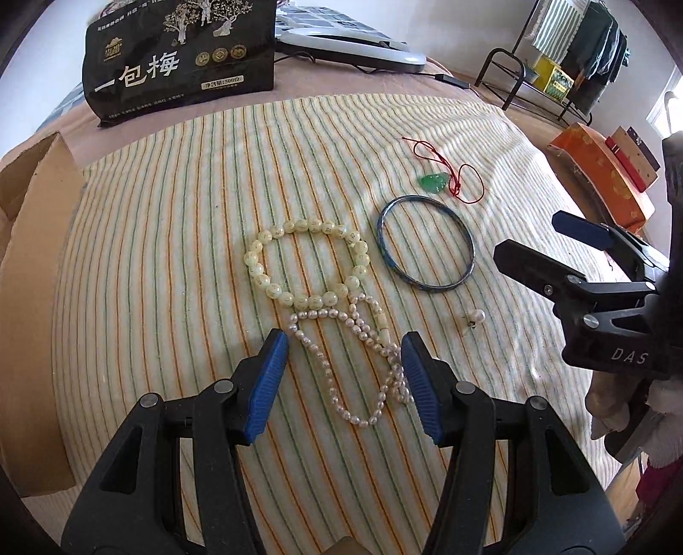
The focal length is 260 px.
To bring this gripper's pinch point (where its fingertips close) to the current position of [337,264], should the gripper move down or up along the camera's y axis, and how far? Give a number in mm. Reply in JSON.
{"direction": "up", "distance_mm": 38}

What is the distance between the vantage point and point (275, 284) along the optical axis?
4.99 inches

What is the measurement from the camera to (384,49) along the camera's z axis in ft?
0.88

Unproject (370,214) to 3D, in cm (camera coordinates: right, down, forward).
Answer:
(1.8, -3.5, 16.3)

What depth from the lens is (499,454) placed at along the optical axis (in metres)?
0.10

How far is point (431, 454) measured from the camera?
0.10 m

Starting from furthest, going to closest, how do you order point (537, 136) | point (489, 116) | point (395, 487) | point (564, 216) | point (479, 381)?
point (537, 136) > point (489, 116) > point (564, 216) > point (479, 381) > point (395, 487)

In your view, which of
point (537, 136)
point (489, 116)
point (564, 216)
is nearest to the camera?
point (564, 216)

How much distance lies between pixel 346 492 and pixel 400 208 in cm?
16.9

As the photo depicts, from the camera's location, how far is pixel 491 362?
13.2 centimetres

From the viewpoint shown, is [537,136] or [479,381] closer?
[479,381]

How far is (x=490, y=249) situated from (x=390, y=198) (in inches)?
3.25

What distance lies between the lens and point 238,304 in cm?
12.4

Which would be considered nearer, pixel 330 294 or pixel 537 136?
pixel 330 294

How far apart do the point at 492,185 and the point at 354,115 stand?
0.469 ft

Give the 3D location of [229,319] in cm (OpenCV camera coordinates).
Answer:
(-5.5, 2.5, 11.9)

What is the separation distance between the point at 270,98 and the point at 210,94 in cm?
7.0

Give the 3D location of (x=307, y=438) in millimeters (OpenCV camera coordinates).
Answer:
(-16, 77, 101)

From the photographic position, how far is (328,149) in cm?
18.4

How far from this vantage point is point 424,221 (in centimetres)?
16.8

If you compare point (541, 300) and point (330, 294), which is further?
point (541, 300)

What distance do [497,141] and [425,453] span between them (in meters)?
0.33

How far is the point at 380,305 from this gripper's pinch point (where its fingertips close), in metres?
0.03

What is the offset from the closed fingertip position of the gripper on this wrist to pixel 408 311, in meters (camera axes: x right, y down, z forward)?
(0.036, -0.012, 0.008)

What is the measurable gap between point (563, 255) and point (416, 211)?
0.546ft

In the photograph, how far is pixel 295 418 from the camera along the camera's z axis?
0.10 metres

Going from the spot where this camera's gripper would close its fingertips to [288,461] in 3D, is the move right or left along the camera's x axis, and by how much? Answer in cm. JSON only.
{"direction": "left", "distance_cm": 2.4}
